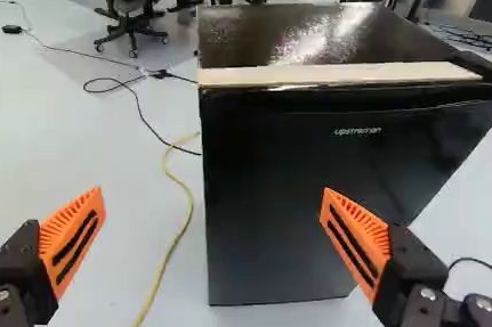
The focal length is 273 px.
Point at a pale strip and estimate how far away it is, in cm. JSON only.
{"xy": [339, 75], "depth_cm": 39.9}
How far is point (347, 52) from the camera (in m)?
0.461
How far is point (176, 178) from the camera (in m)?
1.258
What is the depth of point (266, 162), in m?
0.438
